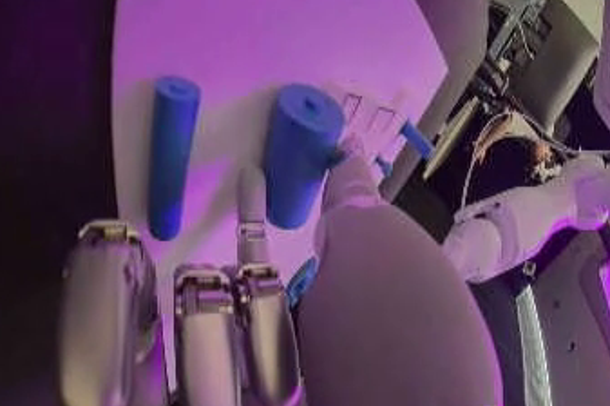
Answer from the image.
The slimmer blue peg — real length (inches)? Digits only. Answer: 1.9
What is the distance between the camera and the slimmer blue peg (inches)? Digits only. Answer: 2.7
